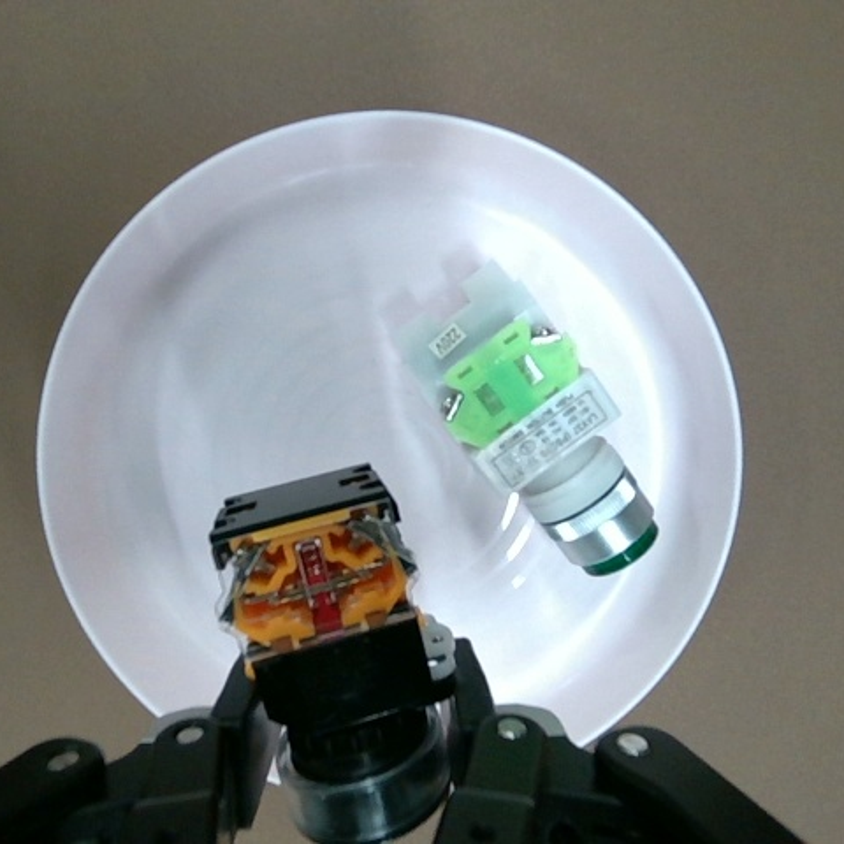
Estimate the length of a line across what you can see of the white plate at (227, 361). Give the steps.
Real span ≈ 18.0 cm
Edges: (43, 396), (741, 445)
Span in pixels = √((741 − 43)² + (445 − 396)²) = 700 px
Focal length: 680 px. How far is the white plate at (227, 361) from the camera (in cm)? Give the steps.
Depth = focal length × real span / span in pixels = 680 × 18.0 / 700 = 17.5 cm
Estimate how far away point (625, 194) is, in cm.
18.6
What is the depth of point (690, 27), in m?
0.180
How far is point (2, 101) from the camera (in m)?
0.180
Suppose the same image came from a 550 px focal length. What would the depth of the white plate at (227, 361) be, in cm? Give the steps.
Depth = focal length × real span / span in pixels = 550 × 18.0 / 700 = 14.1 cm
